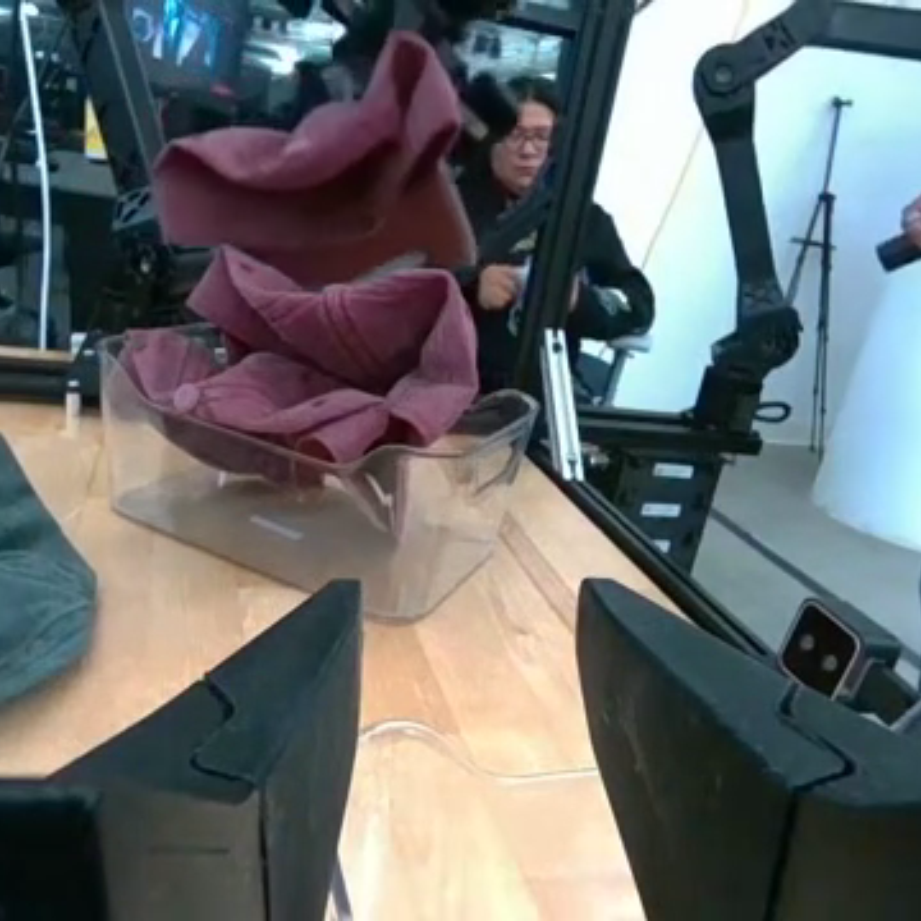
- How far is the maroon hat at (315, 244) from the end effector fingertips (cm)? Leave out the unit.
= 44.4
